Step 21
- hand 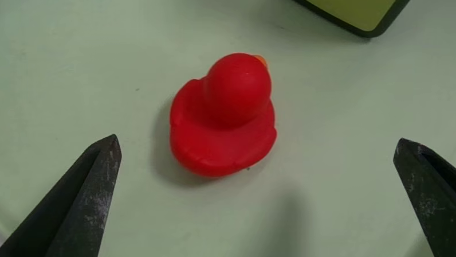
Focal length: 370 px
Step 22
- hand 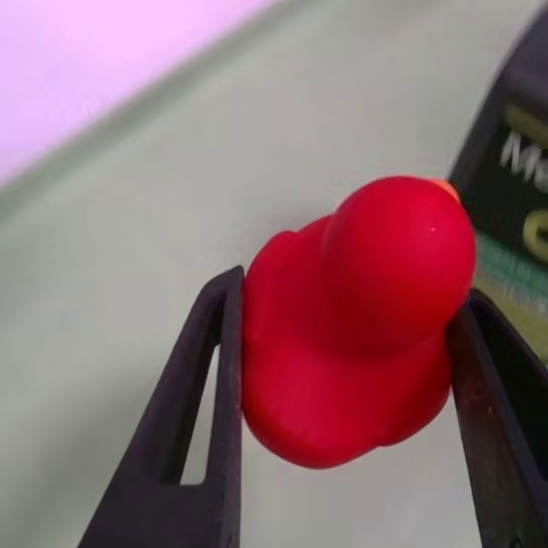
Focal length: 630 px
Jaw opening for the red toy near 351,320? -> 0.035 m
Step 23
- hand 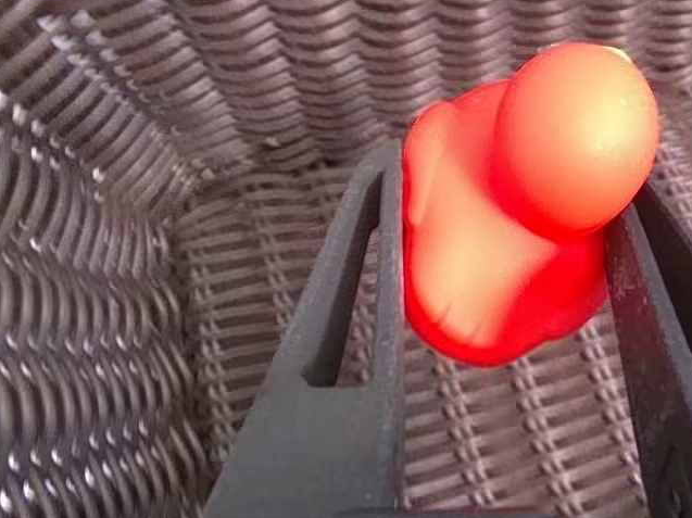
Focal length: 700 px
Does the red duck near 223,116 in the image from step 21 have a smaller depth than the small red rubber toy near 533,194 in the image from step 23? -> no
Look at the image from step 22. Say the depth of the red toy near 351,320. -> 0.098 m
